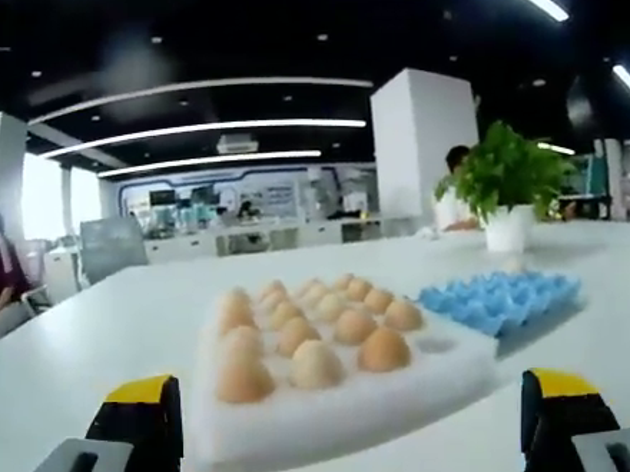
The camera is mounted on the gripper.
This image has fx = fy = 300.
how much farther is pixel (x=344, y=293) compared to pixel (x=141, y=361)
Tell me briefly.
The front-to-back separation from pixel (x=141, y=361) back to pixel (x=344, y=293) is 0.10m.
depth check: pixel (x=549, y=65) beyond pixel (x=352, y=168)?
No.
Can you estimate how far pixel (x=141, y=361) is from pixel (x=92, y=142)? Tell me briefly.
The estimated distance from pixel (x=141, y=361) to pixel (x=92, y=142) is 5.58m.
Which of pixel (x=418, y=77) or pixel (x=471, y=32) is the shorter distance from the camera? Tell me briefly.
Looking at pixel (x=418, y=77) and pixel (x=471, y=32), what sits nearer the lens is pixel (x=471, y=32).
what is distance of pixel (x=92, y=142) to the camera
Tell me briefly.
Pixel (x=92, y=142) has a depth from the camera of 4.06m.
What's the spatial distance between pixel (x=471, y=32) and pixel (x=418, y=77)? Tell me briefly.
The distance of pixel (x=471, y=32) from pixel (x=418, y=77) is about 0.94m.
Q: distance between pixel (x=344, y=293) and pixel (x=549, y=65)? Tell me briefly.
The direct distance between pixel (x=344, y=293) and pixel (x=549, y=65) works out to 4.42m.
